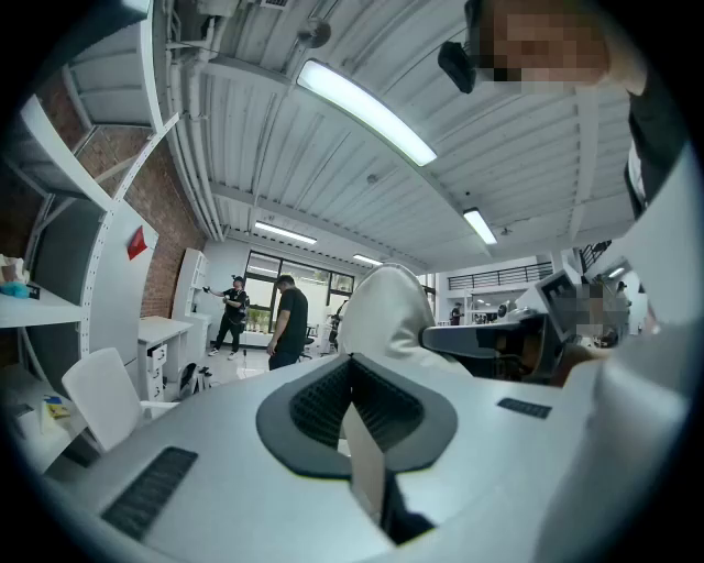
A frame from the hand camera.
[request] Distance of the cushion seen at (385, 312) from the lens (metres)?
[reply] About 0.204 metres
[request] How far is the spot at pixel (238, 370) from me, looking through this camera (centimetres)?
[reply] About 215.9 centimetres
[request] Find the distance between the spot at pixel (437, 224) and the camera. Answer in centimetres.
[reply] About 261.1 centimetres
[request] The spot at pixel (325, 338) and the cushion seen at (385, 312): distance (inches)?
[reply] About 165.0 inches
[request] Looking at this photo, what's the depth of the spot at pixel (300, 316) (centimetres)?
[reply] About 155.2 centimetres
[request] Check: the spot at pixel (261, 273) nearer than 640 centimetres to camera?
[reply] Yes
